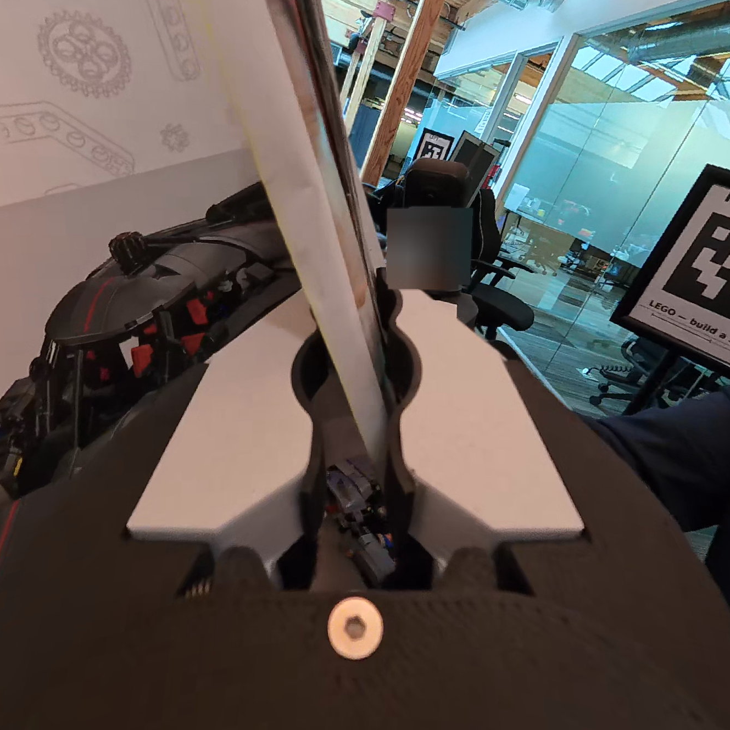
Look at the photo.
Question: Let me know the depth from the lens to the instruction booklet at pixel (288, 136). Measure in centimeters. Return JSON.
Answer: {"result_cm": 6.7}

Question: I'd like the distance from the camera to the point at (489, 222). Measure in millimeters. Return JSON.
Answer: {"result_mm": 2718}

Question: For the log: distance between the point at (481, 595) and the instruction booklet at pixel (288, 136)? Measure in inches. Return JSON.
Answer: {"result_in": 2.7}

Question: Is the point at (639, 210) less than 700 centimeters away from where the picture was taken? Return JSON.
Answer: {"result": true}

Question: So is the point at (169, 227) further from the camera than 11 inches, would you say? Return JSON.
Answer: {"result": false}

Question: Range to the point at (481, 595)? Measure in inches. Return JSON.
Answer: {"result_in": 2.2}

